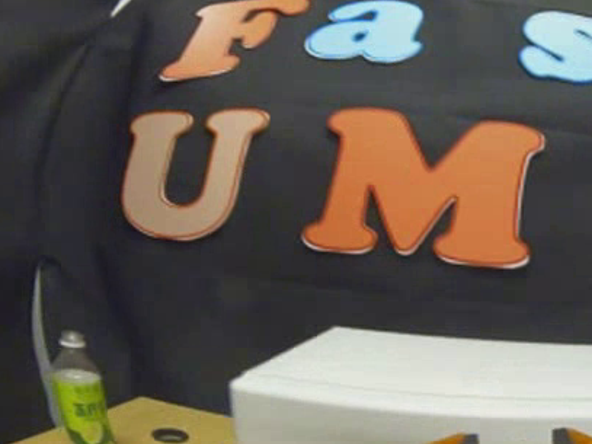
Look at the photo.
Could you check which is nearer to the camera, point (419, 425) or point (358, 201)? point (419, 425)
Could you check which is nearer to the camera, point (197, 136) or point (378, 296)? point (378, 296)
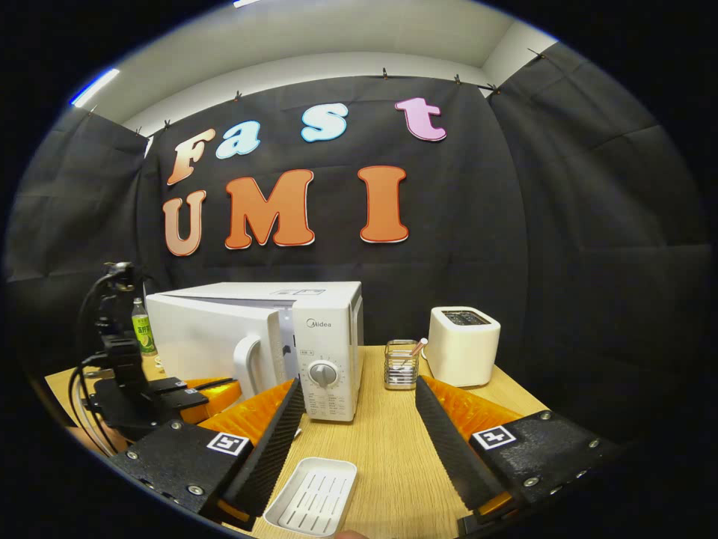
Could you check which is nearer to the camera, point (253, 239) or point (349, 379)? point (349, 379)
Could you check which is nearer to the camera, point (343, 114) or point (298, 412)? point (298, 412)
